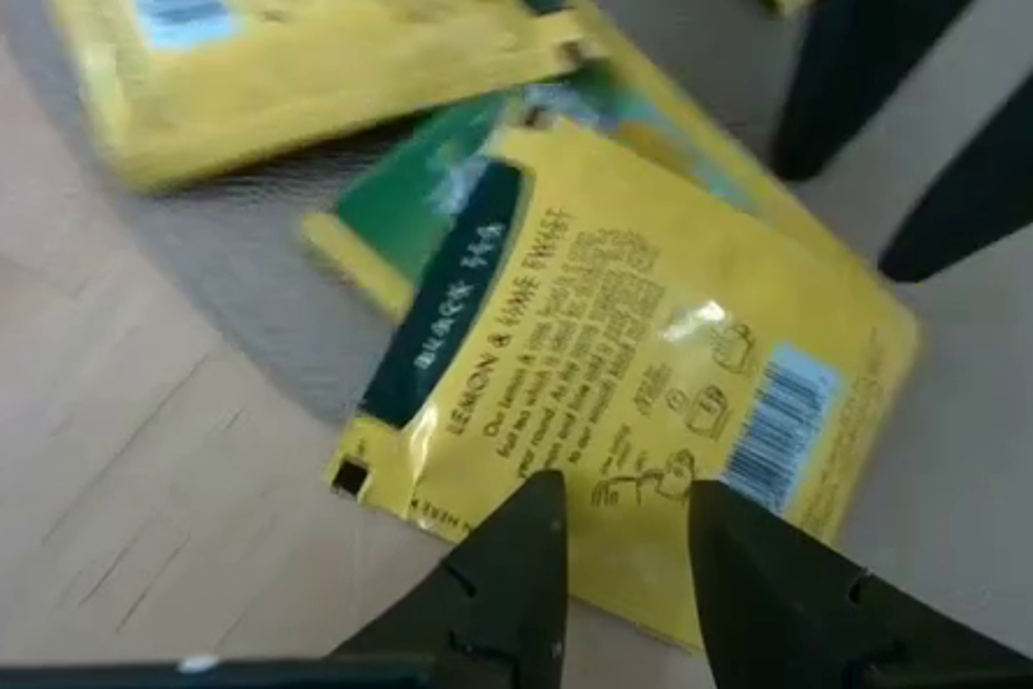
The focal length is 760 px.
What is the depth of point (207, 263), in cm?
10.6
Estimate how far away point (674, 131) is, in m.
0.124
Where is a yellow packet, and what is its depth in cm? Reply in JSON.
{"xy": [637, 349], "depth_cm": 11.2}
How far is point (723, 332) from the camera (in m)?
0.116
